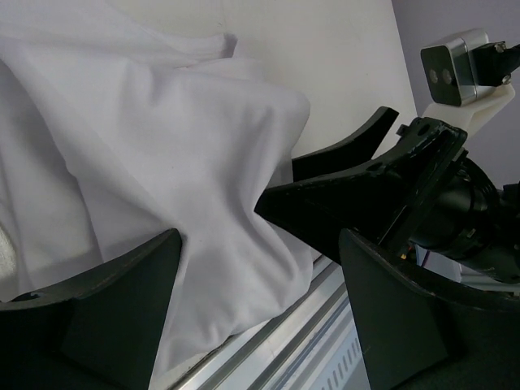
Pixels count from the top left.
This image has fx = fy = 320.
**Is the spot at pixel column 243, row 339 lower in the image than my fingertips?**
Yes.

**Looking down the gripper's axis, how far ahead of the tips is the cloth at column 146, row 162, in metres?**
0.035 metres.

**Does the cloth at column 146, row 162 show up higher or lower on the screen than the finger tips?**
Higher.

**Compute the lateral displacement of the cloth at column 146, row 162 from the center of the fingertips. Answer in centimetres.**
Left: 5.2 centimetres.

